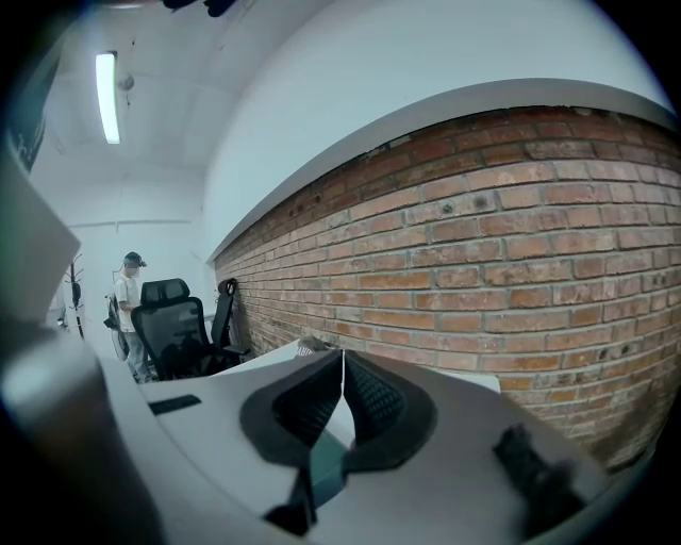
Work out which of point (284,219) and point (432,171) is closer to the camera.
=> Point (432,171).
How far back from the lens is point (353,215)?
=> Maybe 53.3 cm.
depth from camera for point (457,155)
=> The depth is 31.4 cm.
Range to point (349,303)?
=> Depth: 57.6 cm.
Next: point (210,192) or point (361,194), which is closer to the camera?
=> That's point (361,194).
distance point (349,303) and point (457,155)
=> I'd say 56.7 cm.
